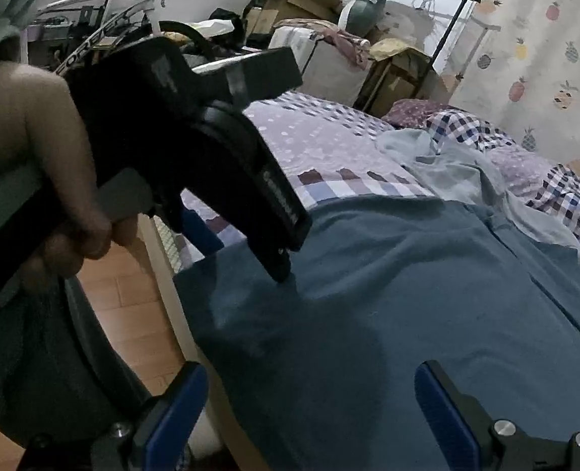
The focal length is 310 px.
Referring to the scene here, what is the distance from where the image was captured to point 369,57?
1327 mm

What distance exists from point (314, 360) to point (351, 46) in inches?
56.72

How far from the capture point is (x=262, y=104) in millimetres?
497

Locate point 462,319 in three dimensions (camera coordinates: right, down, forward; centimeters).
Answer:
(12.5, 5.8, 19.6)

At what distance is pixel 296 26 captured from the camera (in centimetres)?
124.5

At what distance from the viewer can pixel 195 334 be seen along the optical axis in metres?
0.204

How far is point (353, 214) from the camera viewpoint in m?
0.269

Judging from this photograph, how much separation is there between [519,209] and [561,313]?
0.479 metres

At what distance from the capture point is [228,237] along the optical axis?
262 millimetres

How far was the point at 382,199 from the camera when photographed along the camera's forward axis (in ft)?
0.970

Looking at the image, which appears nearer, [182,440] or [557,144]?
[182,440]

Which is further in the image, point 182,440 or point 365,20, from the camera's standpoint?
point 365,20

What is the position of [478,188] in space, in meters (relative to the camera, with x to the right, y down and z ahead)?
(0.385, -0.112, 0.558)

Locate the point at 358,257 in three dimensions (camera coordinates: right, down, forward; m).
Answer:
(0.051, 0.016, 0.231)

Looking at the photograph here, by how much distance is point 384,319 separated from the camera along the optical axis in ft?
0.626

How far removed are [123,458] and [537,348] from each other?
287mm

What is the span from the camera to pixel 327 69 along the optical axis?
126.3 cm

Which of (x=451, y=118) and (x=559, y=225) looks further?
(x=451, y=118)

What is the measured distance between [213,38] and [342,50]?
2.275 feet

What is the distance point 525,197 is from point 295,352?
96.8 centimetres

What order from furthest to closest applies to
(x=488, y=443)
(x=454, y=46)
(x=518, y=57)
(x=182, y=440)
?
(x=454, y=46)
(x=518, y=57)
(x=182, y=440)
(x=488, y=443)

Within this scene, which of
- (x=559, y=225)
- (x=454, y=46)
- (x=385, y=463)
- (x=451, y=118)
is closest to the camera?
(x=385, y=463)

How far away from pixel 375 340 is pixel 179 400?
0.434ft
